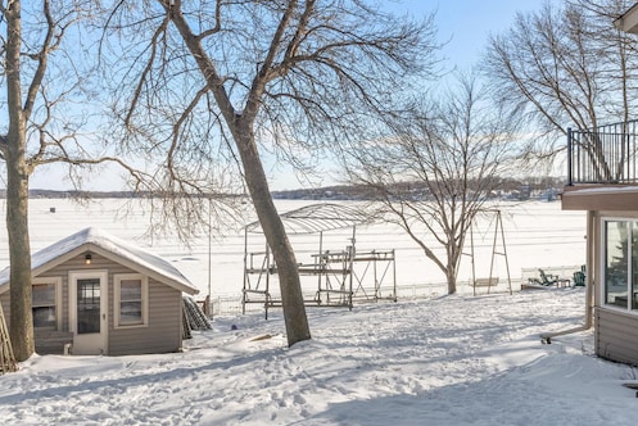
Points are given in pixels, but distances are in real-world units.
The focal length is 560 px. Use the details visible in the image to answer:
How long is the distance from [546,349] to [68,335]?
10784mm

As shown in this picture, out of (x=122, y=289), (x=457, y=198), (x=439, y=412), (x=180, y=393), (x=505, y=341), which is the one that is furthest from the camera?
(x=457, y=198)

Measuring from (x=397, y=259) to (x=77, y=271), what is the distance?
101 ft

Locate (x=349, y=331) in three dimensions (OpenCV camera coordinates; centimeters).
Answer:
(80, 305, 1444)

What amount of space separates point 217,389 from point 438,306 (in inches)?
500

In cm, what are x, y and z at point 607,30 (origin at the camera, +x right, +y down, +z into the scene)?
(880, -557, 1666)

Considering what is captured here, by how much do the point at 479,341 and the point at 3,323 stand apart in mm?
9116

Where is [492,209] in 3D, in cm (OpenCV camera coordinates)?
(778, -15, 2487)

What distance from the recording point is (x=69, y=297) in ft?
45.8

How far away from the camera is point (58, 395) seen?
7.94 meters

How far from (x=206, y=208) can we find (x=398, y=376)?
7.25 metres

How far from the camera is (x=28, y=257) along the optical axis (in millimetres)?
10752

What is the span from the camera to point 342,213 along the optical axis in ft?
66.9

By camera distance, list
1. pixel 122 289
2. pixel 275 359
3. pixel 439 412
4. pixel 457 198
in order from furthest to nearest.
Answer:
pixel 457 198 → pixel 122 289 → pixel 275 359 → pixel 439 412

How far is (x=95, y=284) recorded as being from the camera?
14.2m

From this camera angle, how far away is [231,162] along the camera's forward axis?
38.6 ft

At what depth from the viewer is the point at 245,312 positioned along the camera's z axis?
22539 mm

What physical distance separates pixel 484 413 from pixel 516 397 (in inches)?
41.0

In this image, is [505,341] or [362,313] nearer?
[505,341]

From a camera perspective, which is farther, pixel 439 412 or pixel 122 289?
pixel 122 289

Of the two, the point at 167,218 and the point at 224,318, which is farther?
the point at 224,318

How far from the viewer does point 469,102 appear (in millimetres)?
26428

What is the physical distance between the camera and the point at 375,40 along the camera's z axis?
11.3 m
